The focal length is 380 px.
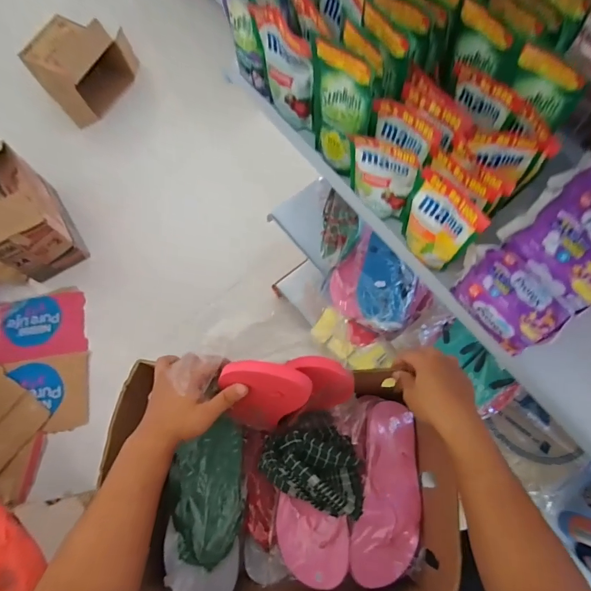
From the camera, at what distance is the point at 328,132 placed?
1.672ft

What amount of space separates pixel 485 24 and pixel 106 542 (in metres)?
0.660

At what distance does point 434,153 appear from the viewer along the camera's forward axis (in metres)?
0.418

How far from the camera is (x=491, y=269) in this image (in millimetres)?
384

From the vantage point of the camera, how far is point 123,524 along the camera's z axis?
0.356 m

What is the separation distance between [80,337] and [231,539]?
1.242 meters

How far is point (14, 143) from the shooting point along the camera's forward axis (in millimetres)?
2218

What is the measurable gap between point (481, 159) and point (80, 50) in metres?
1.820

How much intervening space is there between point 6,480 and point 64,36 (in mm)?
1631

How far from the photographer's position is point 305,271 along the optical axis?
4.239 ft

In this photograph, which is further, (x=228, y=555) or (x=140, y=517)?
(x=228, y=555)

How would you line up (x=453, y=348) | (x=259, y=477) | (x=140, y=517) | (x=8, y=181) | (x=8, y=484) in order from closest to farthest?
1. (x=140, y=517)
2. (x=259, y=477)
3. (x=453, y=348)
4. (x=8, y=484)
5. (x=8, y=181)

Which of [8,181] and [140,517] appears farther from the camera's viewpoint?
[8,181]

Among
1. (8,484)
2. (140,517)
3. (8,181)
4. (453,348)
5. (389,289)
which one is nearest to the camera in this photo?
(140,517)

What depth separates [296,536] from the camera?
47.5cm

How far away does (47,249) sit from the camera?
1.441 meters

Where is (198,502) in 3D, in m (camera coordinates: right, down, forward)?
(-0.136, 0.296, 0.525)

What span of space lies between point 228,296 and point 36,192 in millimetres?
696

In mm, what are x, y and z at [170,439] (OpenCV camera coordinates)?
(-131, 157, 408)

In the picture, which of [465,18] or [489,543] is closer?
[489,543]

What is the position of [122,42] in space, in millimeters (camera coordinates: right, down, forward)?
(-694, -1028, 1798)

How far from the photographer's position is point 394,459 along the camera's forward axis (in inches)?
21.00

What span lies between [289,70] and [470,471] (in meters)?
0.527
